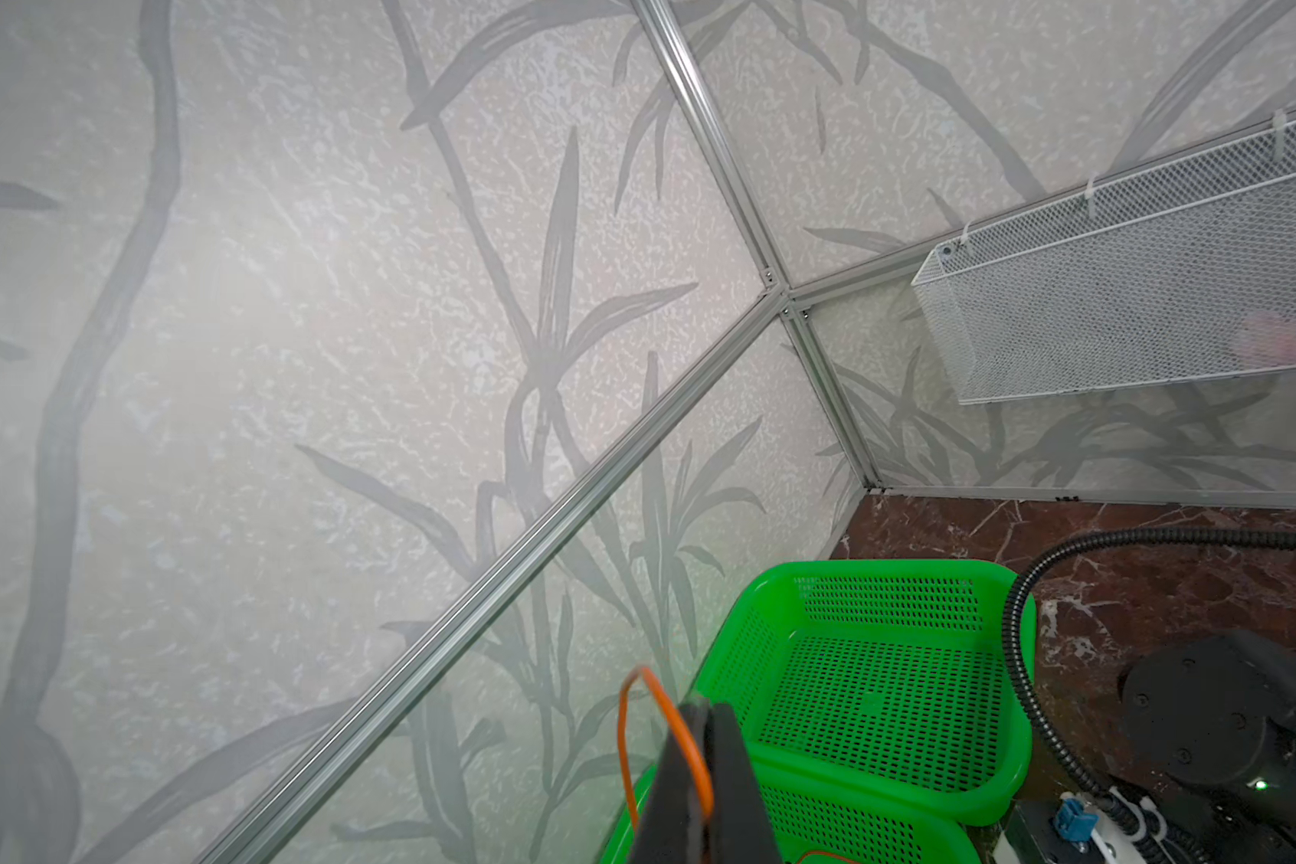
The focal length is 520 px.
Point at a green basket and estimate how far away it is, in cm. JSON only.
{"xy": [855, 664], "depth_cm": 68.4}
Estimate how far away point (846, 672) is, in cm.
68.0
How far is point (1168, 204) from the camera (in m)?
0.505
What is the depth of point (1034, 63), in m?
0.532
